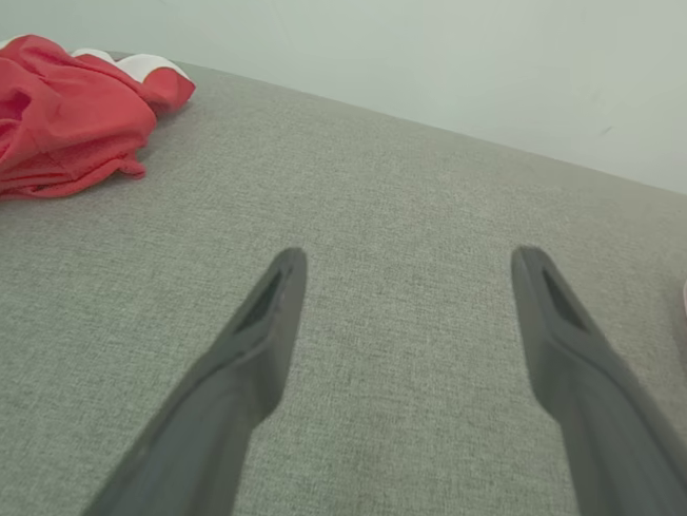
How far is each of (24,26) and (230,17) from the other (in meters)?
0.267

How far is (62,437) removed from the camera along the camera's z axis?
18.6cm

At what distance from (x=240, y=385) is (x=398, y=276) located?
0.622ft

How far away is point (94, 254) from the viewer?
24.7 cm

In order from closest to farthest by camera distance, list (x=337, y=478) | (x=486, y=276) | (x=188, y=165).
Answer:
(x=337, y=478)
(x=486, y=276)
(x=188, y=165)

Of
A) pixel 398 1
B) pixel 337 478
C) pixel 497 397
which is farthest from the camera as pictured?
pixel 398 1

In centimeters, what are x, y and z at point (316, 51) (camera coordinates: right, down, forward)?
(-3.1, -25.2, 62.0)

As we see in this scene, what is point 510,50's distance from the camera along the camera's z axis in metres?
0.582

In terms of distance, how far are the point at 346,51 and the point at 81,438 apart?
0.539 metres

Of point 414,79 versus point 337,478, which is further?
point 414,79

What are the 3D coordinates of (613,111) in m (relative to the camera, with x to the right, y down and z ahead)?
(0.339, -0.185, 0.598)

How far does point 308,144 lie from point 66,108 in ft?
0.489

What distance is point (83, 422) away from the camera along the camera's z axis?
7.49 inches

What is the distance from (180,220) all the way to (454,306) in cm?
14.8

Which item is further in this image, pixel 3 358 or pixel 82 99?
pixel 82 99

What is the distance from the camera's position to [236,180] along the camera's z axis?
311mm

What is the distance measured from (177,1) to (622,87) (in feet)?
1.791

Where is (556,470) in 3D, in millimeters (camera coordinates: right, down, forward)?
(86, 86, 197)

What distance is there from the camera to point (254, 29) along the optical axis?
0.619 m

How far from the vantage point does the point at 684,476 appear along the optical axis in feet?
0.185

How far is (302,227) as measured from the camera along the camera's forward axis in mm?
285

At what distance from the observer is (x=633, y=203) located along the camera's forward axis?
0.402m

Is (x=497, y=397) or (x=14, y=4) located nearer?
(x=497, y=397)
